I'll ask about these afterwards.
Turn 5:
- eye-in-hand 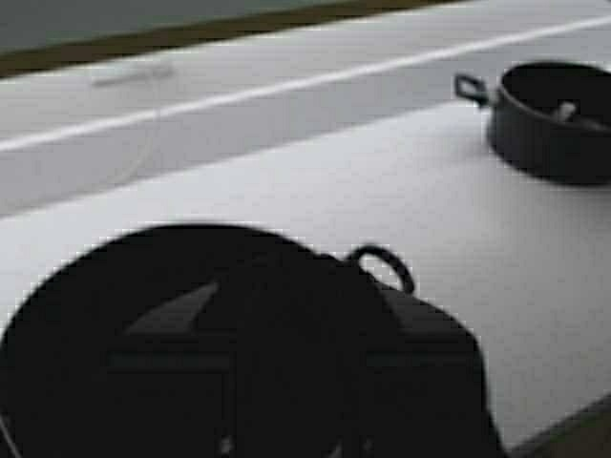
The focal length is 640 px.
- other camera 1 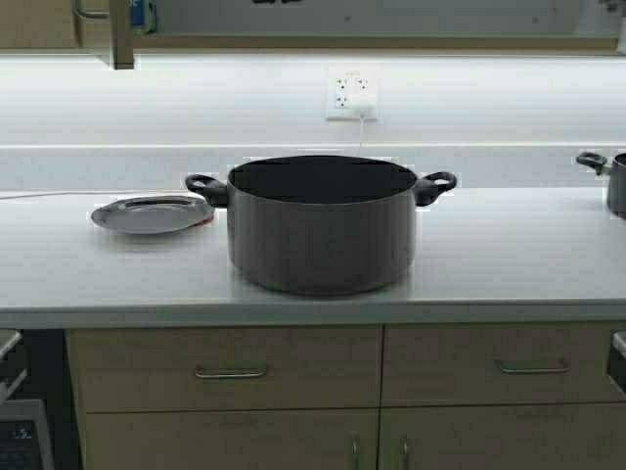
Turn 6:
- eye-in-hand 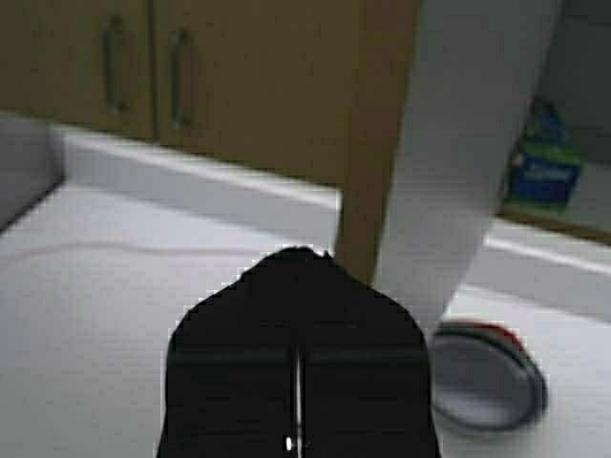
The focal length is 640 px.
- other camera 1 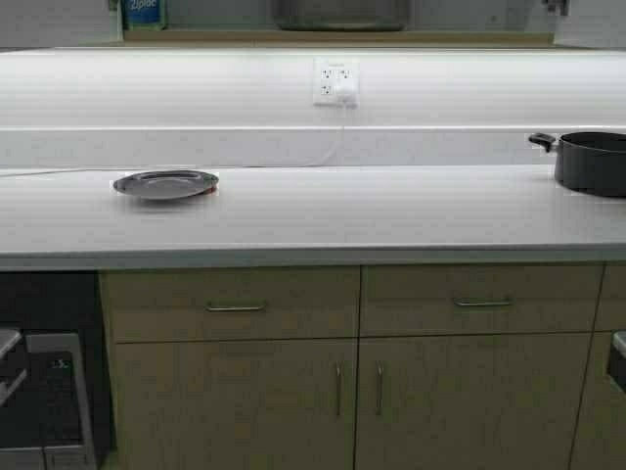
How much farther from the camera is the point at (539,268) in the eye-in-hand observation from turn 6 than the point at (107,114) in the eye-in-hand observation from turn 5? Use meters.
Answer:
0.228
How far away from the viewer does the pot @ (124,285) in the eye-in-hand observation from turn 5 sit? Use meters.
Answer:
0.583
